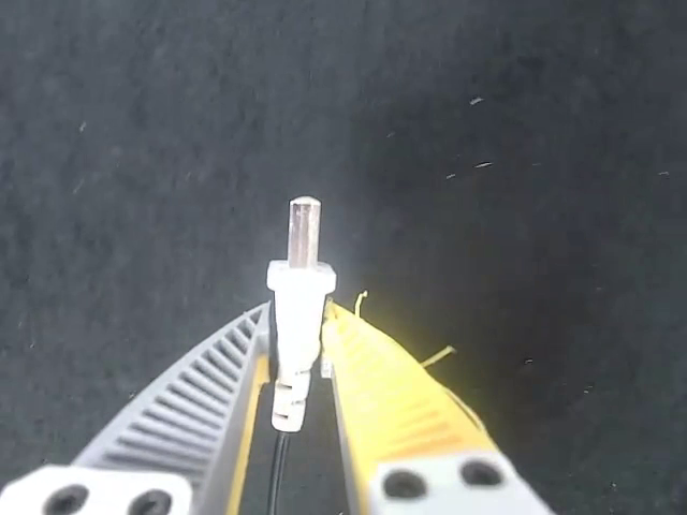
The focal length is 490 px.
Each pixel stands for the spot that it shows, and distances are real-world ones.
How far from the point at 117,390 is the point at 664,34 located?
236 mm

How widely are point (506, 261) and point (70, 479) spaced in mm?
158

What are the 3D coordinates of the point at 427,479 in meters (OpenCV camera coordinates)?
(0.015, 0.035, 0.074)

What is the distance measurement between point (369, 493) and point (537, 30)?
6.14 inches

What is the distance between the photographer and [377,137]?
17.1 cm

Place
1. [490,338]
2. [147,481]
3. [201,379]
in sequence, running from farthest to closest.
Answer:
[490,338]
[201,379]
[147,481]

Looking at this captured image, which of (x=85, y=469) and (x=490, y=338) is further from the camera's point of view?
(x=490, y=338)

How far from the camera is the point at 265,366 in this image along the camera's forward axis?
116 mm

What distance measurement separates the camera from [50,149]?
0.542ft

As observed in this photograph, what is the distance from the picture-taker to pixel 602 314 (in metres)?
0.193

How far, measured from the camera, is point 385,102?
0.550ft

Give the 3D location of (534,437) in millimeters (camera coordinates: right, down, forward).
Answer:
(86, 79, 207)

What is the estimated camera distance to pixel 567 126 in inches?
6.81

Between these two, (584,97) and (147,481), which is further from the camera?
(584,97)

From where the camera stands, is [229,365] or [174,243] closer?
[229,365]

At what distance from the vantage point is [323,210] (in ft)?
0.578

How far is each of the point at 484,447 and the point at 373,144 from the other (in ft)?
0.376

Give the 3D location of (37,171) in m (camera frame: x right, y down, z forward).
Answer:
(-0.100, -0.027, 0.167)

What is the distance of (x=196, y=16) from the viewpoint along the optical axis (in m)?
0.154

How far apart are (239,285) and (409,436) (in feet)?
0.362

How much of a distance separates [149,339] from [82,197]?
0.056m

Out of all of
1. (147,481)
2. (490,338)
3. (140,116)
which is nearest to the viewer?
(147,481)

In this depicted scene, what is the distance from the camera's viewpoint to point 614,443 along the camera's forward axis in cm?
21.0
